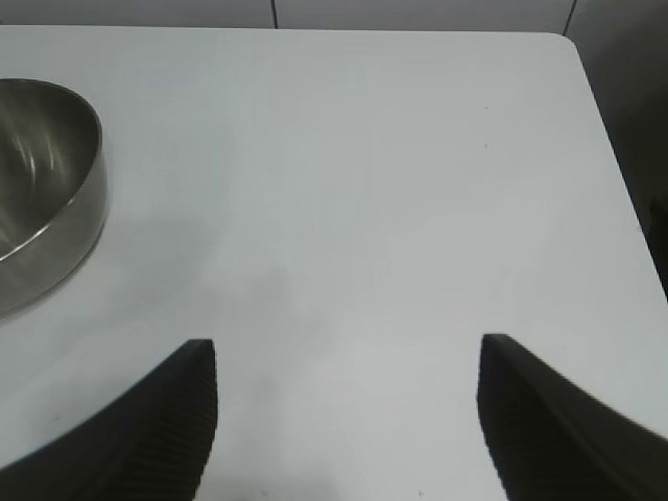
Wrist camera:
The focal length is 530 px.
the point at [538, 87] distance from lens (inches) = 21.7
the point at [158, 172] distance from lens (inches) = 18.6
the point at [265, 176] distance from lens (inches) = 18.5
